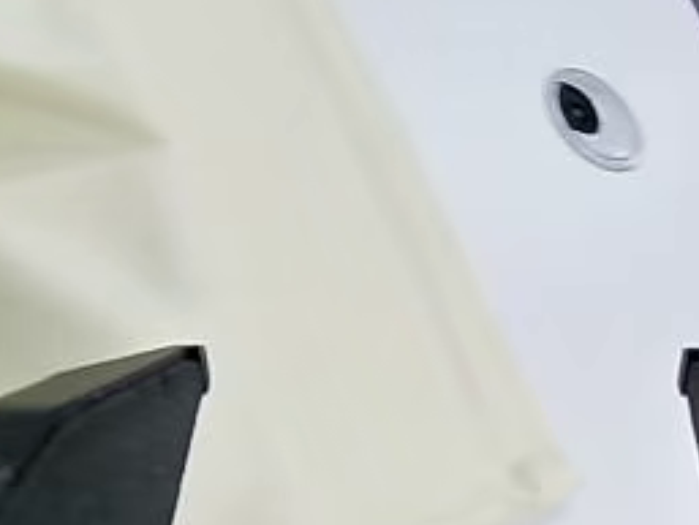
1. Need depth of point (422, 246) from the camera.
29 centimetres
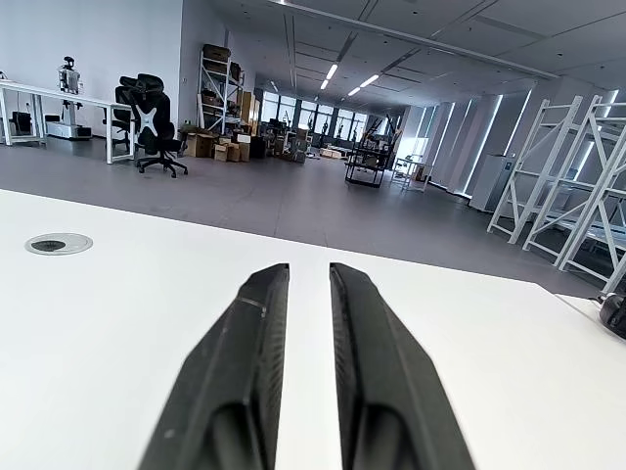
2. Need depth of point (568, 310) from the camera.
44 centimetres
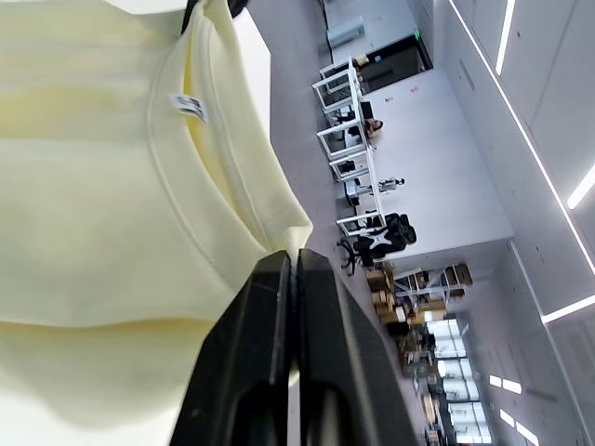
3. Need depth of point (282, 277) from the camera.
7 centimetres
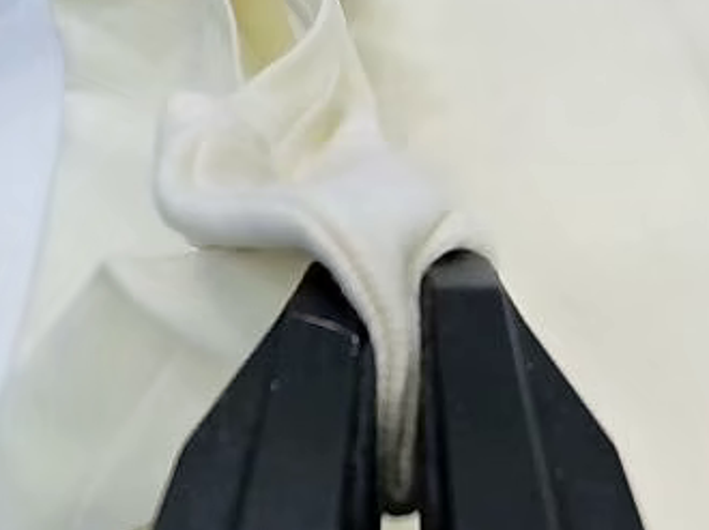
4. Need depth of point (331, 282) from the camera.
7 centimetres
